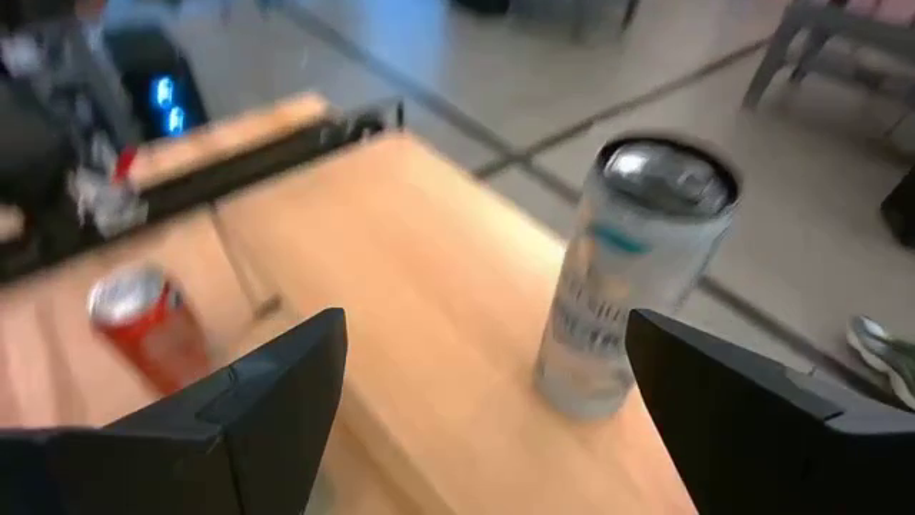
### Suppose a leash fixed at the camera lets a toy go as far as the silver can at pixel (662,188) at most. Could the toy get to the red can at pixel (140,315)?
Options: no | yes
no

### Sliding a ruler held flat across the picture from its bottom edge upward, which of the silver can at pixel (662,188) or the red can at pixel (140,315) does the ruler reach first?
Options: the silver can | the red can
the red can

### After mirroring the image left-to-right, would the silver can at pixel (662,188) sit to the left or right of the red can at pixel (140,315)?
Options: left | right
left

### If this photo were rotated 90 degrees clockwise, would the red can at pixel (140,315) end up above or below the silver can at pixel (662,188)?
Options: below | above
above

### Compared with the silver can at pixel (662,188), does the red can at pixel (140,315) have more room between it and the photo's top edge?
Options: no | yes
yes

